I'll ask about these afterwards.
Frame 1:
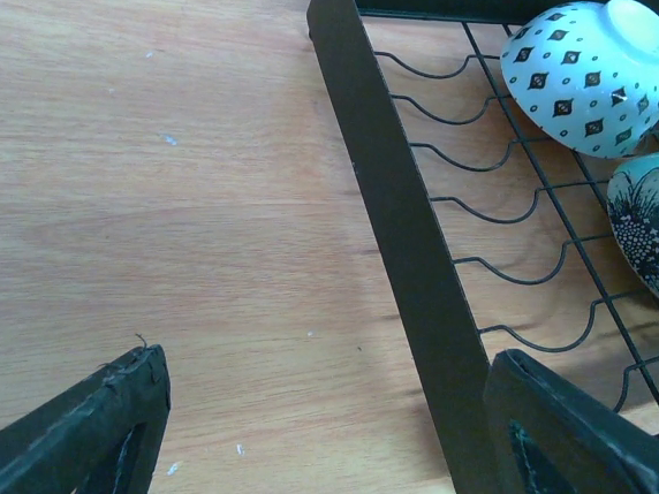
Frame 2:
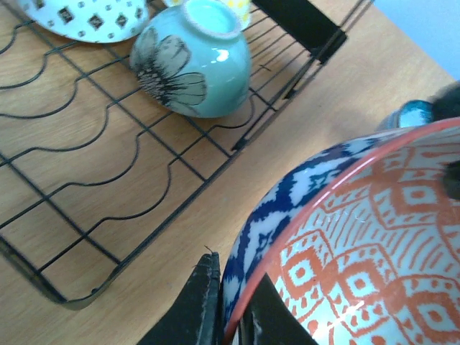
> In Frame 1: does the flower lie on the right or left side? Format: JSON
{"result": "right"}
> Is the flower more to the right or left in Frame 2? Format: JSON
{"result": "left"}
